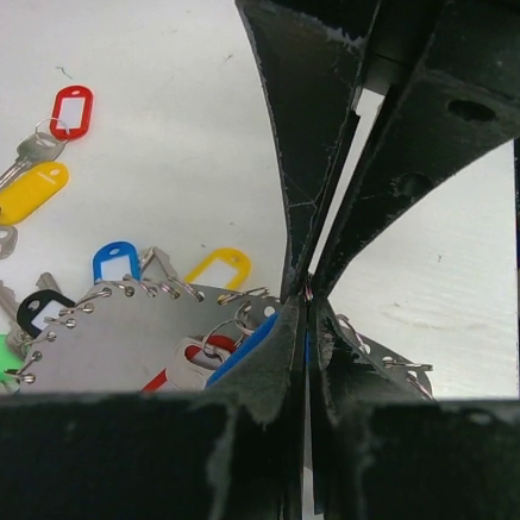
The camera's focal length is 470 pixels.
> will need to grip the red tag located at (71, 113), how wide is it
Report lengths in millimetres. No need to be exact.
24
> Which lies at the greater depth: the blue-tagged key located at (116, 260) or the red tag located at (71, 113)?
red tag
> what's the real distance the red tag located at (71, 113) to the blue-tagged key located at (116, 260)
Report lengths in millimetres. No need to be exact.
115
